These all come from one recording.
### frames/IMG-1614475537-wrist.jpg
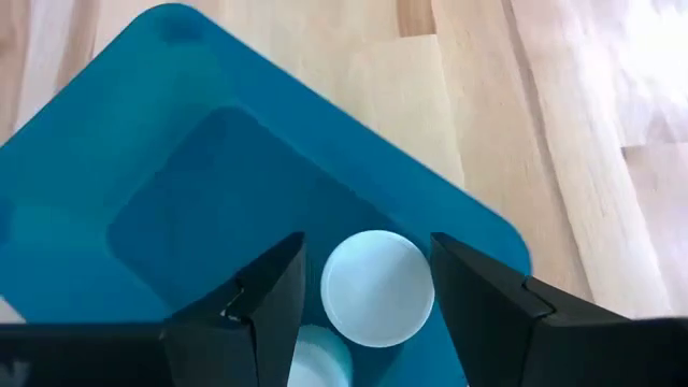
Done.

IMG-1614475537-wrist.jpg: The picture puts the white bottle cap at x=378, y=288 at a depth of 88 mm.
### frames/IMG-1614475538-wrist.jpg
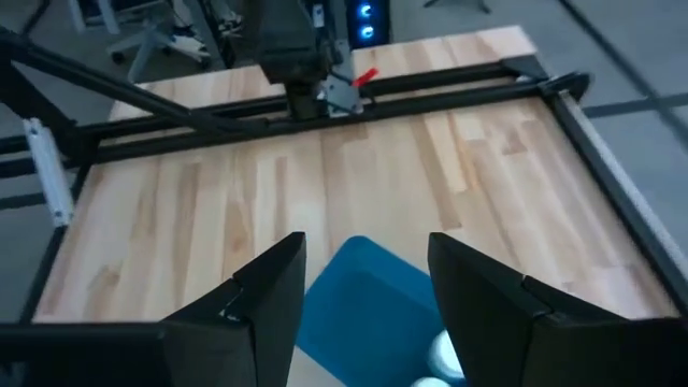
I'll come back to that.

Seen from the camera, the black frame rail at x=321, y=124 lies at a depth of 548 mm.
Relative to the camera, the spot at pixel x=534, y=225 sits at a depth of 431 mm.
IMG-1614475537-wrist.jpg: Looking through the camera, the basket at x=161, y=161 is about 199 mm away.
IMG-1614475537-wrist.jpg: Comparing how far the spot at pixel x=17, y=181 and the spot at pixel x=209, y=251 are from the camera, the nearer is the spot at pixel x=17, y=181.
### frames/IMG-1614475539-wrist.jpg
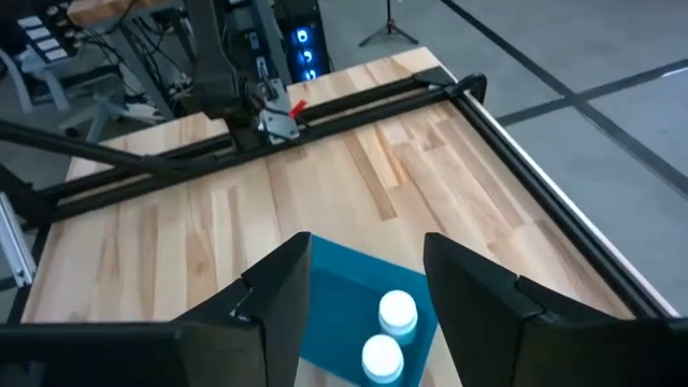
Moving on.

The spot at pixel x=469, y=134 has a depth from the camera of 580 mm.
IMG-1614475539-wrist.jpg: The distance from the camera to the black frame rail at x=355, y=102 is 651 mm.
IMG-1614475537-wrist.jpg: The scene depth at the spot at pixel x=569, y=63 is 207 mm.
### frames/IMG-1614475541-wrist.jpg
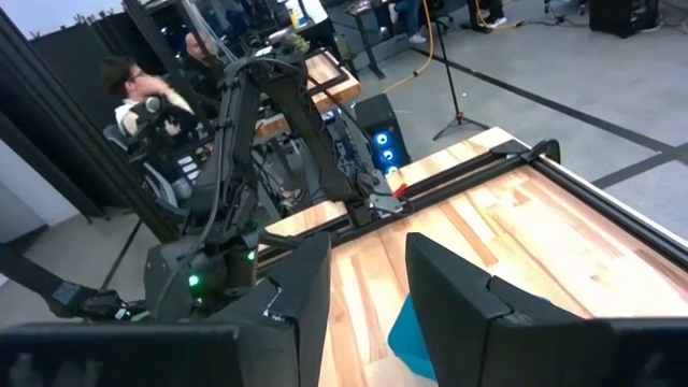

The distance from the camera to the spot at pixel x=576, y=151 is 2014 mm.
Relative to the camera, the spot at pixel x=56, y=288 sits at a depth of 741 mm.
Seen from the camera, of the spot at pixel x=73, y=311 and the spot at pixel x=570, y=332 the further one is the spot at pixel x=73, y=311.
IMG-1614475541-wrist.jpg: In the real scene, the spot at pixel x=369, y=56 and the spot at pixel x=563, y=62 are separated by 2504 mm, point to point.
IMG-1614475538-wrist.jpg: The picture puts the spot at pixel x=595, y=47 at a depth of 1891 mm.
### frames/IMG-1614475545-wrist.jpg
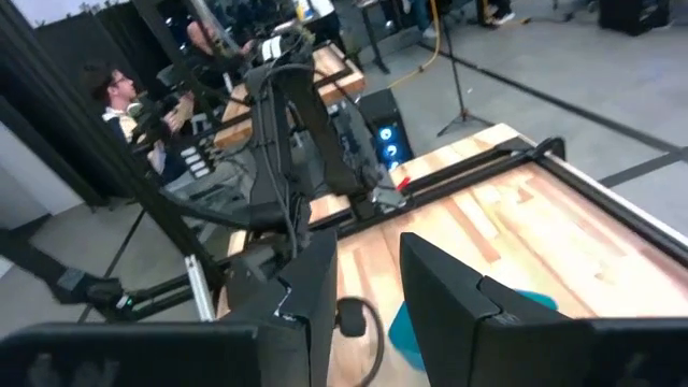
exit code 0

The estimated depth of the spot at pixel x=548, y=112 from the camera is 2416 mm.
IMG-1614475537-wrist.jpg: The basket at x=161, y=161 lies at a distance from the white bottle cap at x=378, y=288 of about 163 mm.
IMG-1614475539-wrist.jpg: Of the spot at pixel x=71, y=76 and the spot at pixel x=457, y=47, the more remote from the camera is the spot at pixel x=457, y=47.
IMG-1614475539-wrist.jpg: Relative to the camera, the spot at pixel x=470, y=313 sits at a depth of 78 mm.
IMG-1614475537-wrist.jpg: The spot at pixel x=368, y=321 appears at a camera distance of 87 mm.
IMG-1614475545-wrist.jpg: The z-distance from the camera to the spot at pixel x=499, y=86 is 3007 mm.
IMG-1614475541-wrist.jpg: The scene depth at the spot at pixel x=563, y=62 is 2934 mm.
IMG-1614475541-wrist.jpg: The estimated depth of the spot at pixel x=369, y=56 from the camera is 4786 mm.
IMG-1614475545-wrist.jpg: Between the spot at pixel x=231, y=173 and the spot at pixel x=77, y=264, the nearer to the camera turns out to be the spot at pixel x=231, y=173.
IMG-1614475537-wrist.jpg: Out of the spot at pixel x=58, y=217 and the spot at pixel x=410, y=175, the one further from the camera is the spot at pixel x=58, y=217.
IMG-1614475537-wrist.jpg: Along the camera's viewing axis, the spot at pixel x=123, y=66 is 151 mm out.
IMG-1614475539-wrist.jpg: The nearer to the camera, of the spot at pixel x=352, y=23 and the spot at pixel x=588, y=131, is the spot at pixel x=588, y=131.
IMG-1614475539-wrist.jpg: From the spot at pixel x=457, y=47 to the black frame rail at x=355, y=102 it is 1978 mm.
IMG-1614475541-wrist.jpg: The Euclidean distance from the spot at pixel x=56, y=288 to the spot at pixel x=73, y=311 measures 62 mm.
